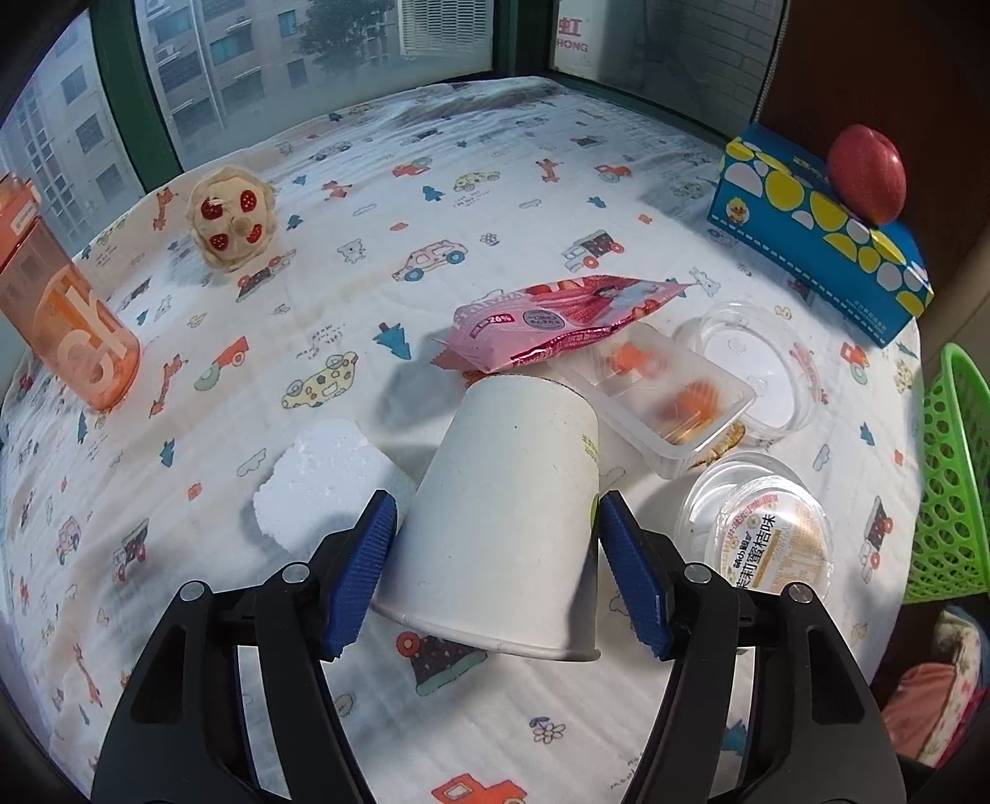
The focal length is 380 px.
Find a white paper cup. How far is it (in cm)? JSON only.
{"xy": [508, 526], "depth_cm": 9.4}
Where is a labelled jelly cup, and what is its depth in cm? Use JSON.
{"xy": [761, 532], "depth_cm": 11.4}
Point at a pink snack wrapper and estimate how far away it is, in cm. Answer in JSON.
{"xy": [557, 322], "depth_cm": 17.5}
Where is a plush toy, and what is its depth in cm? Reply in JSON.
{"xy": [229, 217], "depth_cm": 20.7}
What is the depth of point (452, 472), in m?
0.109
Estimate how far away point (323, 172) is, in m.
0.330
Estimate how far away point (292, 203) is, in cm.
29.8
